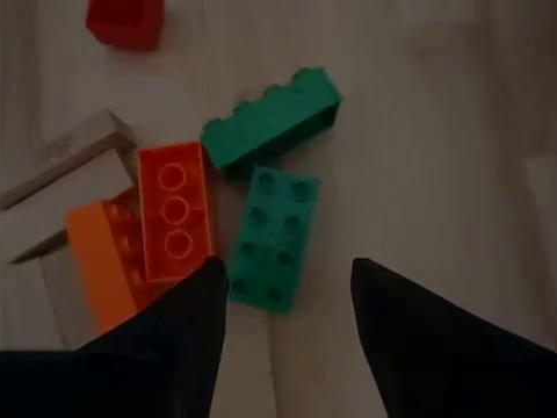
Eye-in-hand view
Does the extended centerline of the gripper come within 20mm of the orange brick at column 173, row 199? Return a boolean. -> false
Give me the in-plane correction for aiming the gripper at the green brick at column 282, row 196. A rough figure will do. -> 0mm to the left, 3mm up
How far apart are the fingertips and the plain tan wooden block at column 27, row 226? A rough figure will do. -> approximately 148mm
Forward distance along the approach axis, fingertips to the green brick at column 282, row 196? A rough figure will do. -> approximately 69mm
